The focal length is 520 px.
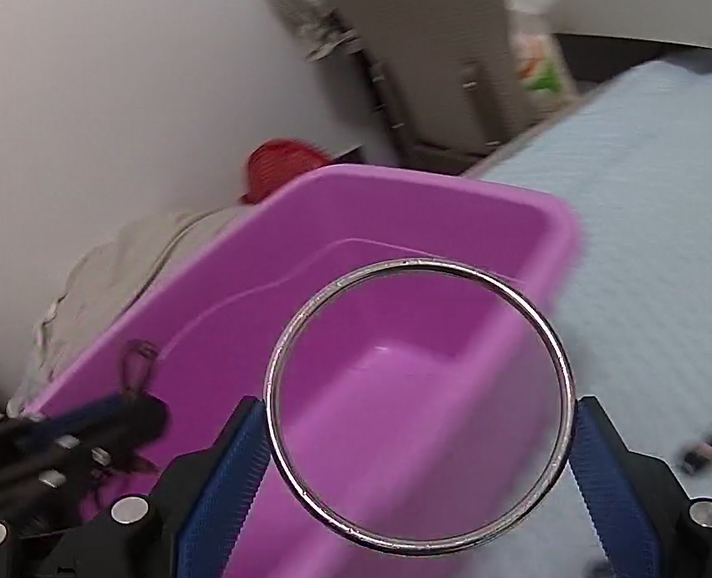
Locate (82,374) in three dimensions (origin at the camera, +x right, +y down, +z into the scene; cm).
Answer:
(-19.5, 5.9, 32.6)

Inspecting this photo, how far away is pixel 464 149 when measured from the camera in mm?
1014

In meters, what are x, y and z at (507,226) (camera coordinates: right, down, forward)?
(0.097, -0.041, 0.321)

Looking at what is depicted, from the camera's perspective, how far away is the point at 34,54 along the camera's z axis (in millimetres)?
935

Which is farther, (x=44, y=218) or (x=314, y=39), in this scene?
(x=314, y=39)

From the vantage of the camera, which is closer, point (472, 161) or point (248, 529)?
point (248, 529)

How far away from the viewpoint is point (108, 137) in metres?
1.11

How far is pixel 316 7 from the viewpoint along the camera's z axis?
43.52 inches

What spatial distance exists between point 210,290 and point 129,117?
955 millimetres

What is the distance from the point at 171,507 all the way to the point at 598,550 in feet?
1.04

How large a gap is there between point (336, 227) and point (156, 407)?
27.6 centimetres

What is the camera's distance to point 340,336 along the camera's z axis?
19.06 inches

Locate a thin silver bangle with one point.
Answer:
(420, 407)

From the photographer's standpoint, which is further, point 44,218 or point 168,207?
point 168,207

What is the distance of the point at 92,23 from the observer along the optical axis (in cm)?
98.7

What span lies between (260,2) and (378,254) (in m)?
1.08

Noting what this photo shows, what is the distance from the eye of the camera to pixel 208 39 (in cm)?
116.1

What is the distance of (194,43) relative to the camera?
3.756 ft
